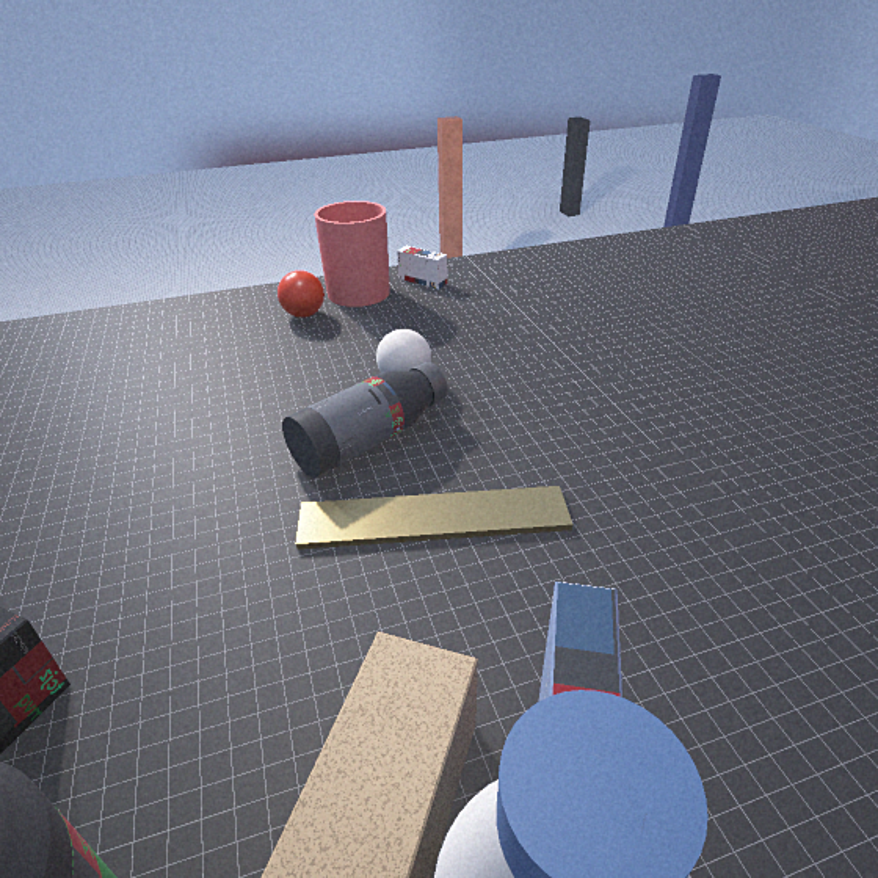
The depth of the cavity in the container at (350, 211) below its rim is 7.8 centimetres.
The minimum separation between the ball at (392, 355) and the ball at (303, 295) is 11.6 centimetres.
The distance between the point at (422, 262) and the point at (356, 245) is 8.3 centimetres.
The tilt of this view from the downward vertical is 53°.
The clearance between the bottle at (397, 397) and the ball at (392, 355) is 0.7 centimetres.
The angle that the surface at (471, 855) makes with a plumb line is 22°.
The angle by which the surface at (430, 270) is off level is 90°.
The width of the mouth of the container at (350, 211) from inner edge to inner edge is 6.1 centimetres.
